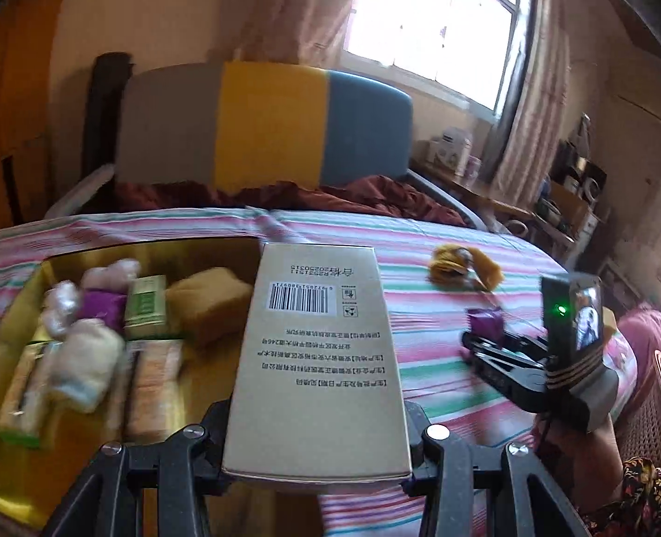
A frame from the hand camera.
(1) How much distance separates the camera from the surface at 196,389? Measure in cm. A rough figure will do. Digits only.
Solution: 19
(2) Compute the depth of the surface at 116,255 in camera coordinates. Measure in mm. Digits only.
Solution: 248
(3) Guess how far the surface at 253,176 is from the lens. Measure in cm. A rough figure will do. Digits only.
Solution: 93
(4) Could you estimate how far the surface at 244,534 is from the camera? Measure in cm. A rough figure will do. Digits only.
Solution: 11
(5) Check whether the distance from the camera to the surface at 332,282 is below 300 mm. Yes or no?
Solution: yes
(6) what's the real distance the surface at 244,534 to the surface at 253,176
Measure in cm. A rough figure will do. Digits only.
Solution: 98
